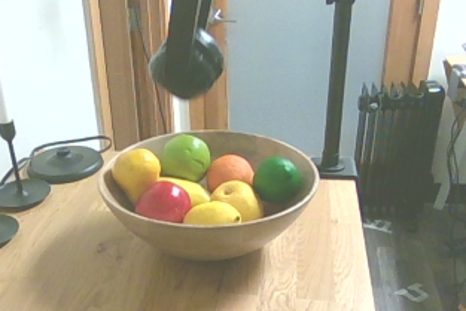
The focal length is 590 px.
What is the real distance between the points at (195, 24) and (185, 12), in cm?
1.2
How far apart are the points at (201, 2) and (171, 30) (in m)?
0.03
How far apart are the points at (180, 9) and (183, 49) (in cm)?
3.3
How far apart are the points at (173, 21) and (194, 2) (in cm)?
2.3
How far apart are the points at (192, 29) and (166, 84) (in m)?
0.06
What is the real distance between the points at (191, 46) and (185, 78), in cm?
2.9
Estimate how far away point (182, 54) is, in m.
0.47
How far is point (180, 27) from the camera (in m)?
0.45
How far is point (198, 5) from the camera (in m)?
0.44
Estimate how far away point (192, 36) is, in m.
0.46
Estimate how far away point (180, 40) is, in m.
0.46
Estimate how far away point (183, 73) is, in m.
0.48
